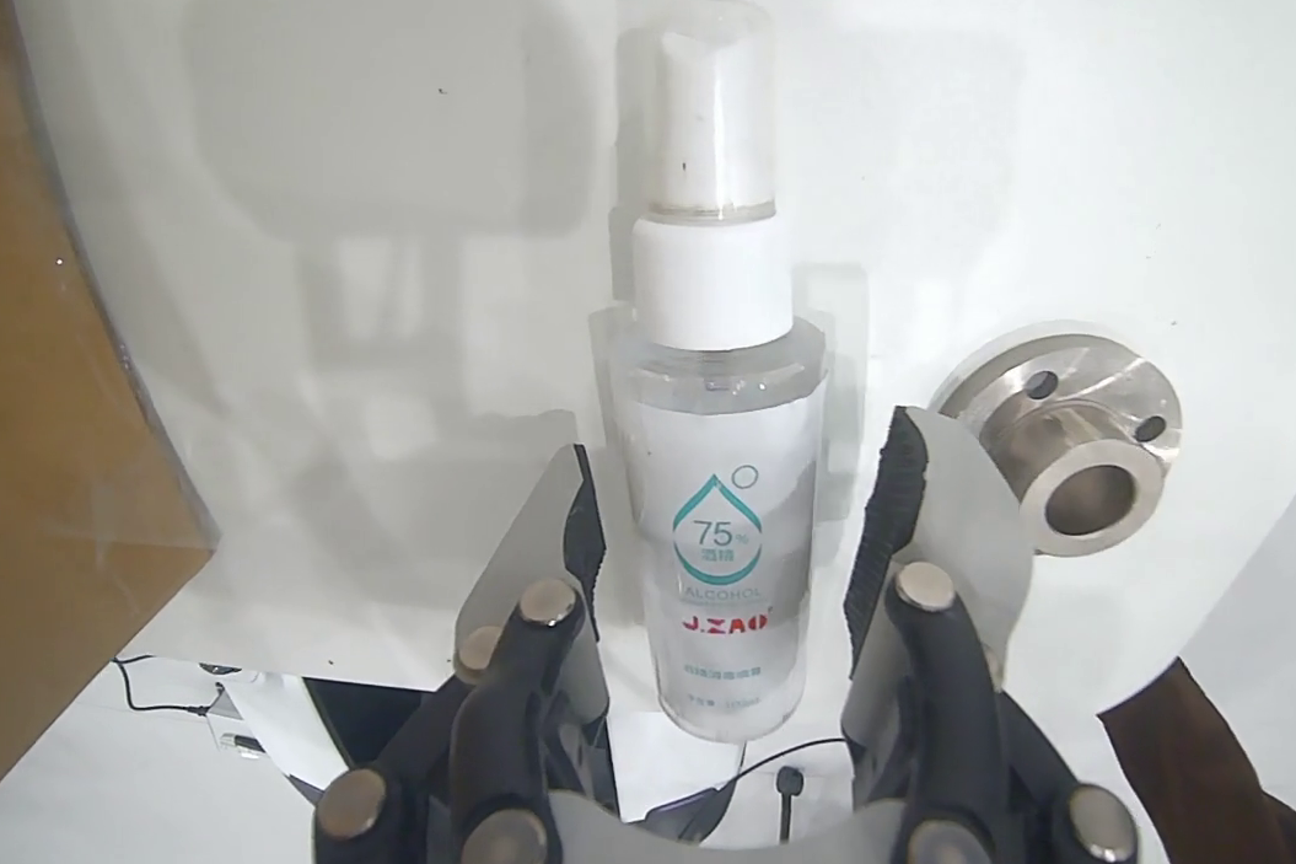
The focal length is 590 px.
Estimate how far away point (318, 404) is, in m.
0.136
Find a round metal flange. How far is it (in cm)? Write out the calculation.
Pixel: (1082, 424)
Opposite edges: (1016, 344), (1143, 522)
Size in pixels = √((1143 − 1016)² + (522 − 344)²) = 219 px
Physical size ≈ 4.7 cm
Distance = focal length × physical size / size in pixels = 590 × 4.7 / 219 = 12.7 cm
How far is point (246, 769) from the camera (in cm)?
121.4
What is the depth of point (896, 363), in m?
0.128
